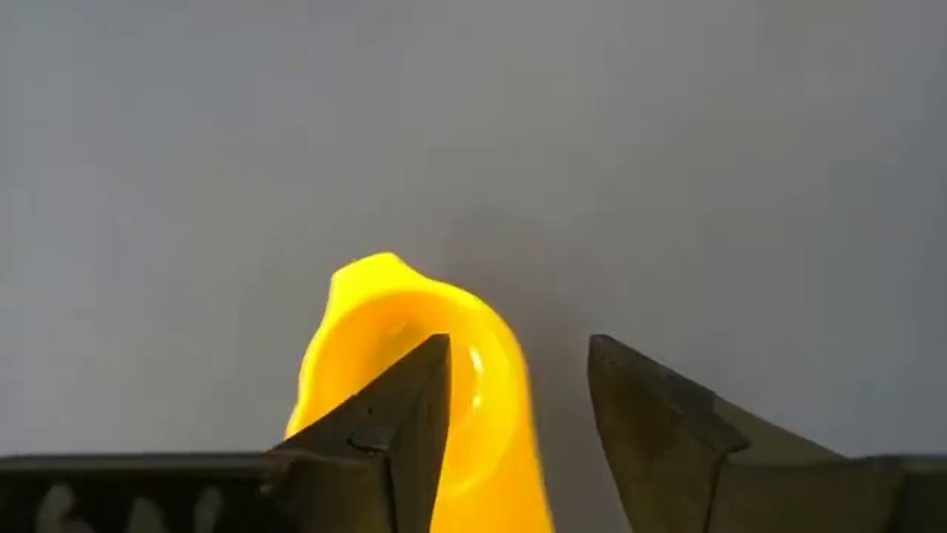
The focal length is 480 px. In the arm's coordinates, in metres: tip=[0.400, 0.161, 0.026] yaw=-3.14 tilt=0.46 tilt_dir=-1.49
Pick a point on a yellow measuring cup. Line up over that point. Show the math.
Yellow measuring cup: pixel (389, 305)
Spot straight below the gripper: (522, 355)
Gap right in the picture: about -0.029 m
Gap up in the picture: about 0.011 m
Picture right, in the arm's axes = (cos(yaw), sin(yaw)) = (cos(-3.14), sin(-3.14)) = (-1.000, -0.002)
Picture up, in the arm's axes = (-sin(yaw), cos(yaw)) = (0.002, -1.000)
Move = gap right * picture right + gap up * picture up = -0.029 * (-1.000, -0.002) + 0.011 * (0.002, -1.000) = (0.029, -0.011) m
New position = tip + move = (0.400, 0.161) + (0.029, -0.011) = (0.429, 0.150) m
Length of the move = sqrt(0.029^2 + (-0.011)^2) = 0.031 m
Already lined up (within 0.02 m)? 0.031 >= 0.02, so no
